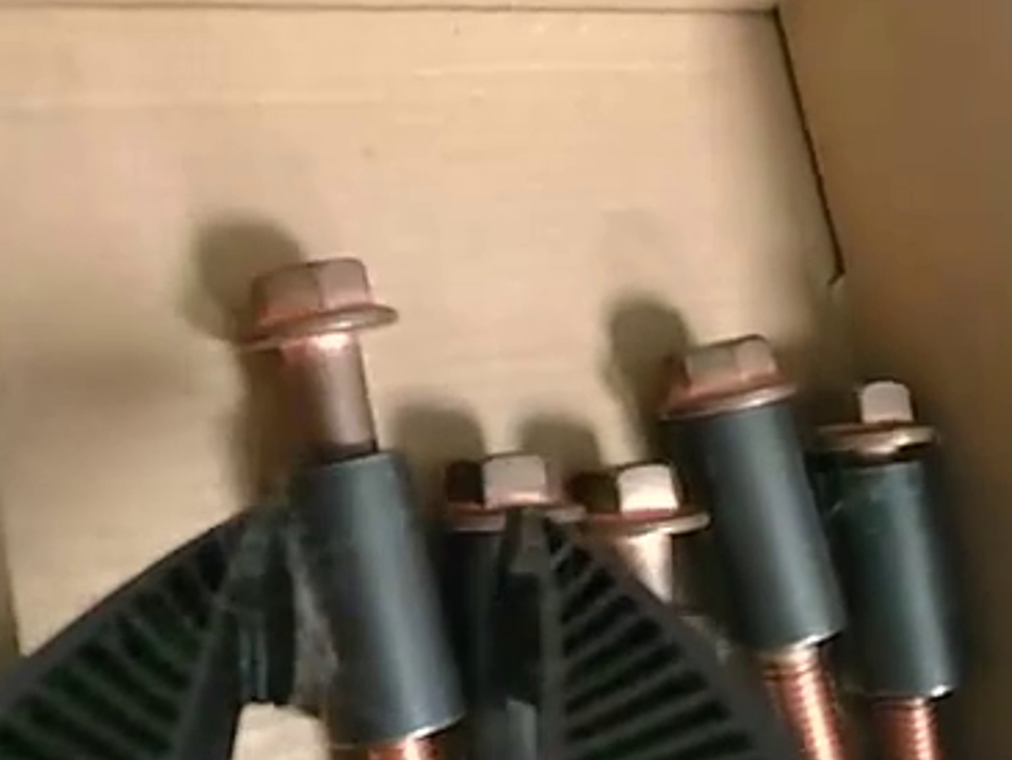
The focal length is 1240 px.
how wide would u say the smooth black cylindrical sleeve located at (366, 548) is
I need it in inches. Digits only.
0.6

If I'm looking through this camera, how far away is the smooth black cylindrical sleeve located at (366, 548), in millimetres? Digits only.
150

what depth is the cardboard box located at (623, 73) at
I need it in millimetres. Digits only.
205

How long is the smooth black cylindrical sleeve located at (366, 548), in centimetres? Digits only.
3.3

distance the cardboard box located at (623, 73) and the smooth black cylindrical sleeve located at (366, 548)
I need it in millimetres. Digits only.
96

